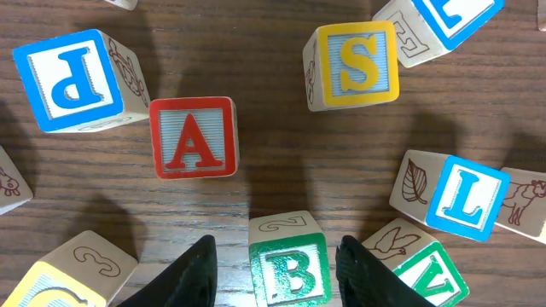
### If every pixel's x is replaced by image width minus x, does the red-edged block @ (192, 122) then sit to the right or left of the cube @ (350, 50)?
Right

### After the wrist spins the camera half a turn around its viewing axis, where would the red-edged block @ (192, 122) be relative to the cube @ (350, 50): right or left?
Right

